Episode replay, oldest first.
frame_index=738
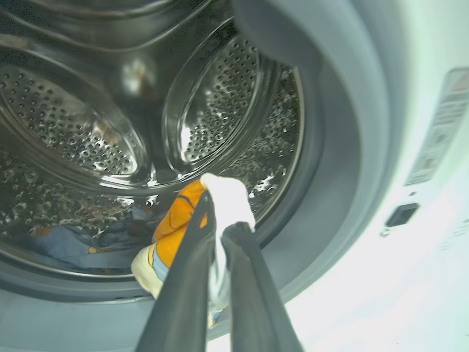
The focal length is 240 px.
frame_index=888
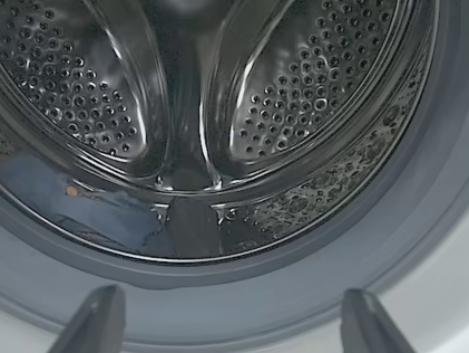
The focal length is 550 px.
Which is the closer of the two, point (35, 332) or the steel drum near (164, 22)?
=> point (35, 332)
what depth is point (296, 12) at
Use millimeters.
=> 573
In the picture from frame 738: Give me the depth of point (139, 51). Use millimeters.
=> 369
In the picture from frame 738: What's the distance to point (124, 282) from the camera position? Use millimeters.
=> 282
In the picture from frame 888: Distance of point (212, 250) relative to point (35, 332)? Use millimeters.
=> 131
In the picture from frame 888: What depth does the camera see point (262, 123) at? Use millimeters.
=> 619
